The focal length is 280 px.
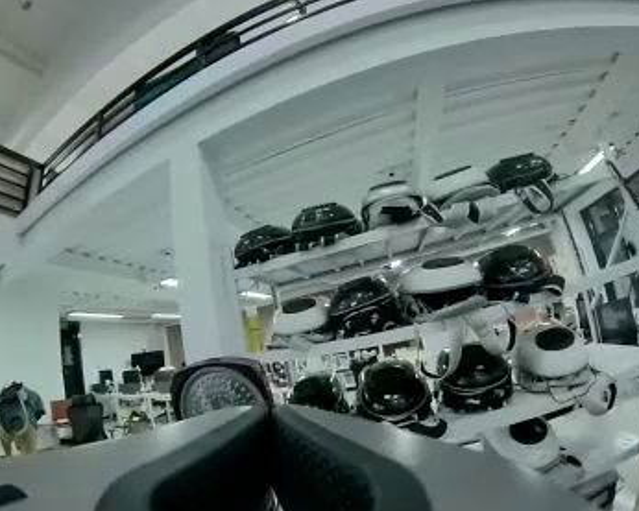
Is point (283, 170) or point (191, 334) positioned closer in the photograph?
point (191, 334)

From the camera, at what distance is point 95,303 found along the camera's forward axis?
13.913 feet

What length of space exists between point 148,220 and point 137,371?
3.997m

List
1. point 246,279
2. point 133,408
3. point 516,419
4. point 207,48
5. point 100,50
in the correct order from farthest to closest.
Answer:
1. point 133,408
2. point 100,50
3. point 207,48
4. point 246,279
5. point 516,419

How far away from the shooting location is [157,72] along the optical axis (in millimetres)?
2088

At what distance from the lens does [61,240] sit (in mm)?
1974

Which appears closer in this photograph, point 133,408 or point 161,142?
point 161,142

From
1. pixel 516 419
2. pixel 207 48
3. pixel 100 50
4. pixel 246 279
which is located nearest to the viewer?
pixel 516 419

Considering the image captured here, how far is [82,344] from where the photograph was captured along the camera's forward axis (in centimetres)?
421.3

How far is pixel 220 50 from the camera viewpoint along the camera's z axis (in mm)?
1969

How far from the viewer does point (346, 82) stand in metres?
1.361

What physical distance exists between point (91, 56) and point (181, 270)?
3.672 metres

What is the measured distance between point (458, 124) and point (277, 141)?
5.250ft

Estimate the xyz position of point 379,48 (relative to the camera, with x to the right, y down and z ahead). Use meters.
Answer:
(0.343, -1.076, 1.298)

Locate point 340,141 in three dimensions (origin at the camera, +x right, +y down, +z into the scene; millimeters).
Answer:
(190, -941, 2243)

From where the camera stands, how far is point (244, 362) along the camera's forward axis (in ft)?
1.897

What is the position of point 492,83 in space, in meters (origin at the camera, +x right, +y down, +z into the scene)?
(1.367, -1.318, 1.876)

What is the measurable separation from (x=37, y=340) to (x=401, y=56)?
5.325 meters

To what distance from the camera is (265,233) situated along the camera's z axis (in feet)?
4.571

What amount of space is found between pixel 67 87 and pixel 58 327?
3.706 m

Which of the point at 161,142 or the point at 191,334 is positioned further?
the point at 161,142

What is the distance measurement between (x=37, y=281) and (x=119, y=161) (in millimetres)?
3380

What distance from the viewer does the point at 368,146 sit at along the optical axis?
7.879ft
